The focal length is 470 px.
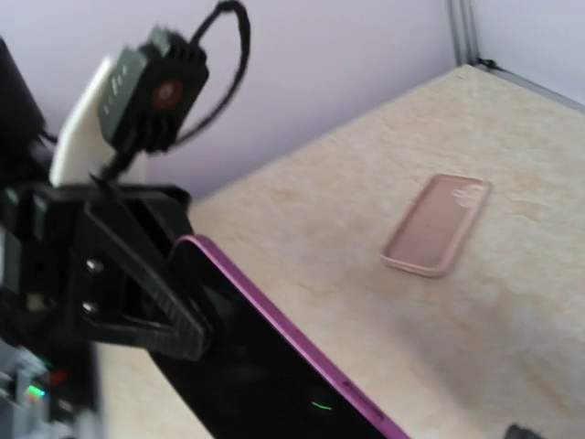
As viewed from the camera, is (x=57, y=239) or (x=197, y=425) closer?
(x=57, y=239)

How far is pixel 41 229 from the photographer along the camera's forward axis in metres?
0.18

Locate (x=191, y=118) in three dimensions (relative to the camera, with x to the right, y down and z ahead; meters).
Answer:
(-0.144, -0.152, 0.681)

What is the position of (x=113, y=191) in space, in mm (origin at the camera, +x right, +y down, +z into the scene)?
(-84, -14, 217)

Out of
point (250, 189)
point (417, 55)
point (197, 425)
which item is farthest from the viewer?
point (417, 55)

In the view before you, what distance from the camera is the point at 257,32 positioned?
64.7 cm

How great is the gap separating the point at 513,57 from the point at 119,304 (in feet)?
2.33

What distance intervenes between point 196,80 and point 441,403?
317 millimetres

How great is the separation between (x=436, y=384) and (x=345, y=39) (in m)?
0.54

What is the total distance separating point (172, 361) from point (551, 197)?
1.503 ft

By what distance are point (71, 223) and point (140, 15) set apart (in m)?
0.48

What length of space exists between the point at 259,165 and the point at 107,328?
0.59 m

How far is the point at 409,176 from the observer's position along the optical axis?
58.7 cm

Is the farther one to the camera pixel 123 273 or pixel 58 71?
pixel 58 71

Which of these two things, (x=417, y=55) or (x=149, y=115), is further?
(x=417, y=55)

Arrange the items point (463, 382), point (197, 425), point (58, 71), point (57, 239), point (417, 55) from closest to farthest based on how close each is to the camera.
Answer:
point (57, 239), point (463, 382), point (197, 425), point (58, 71), point (417, 55)

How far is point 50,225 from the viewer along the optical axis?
0.18 metres

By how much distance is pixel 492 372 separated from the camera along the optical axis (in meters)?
0.36

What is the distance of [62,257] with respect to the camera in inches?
7.78

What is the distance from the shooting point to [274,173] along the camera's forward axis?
27.39 inches

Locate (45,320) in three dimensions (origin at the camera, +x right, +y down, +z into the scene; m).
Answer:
(-0.279, 0.116, 0.494)

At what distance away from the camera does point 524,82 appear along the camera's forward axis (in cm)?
67.5

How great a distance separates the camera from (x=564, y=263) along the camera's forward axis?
41.4 cm
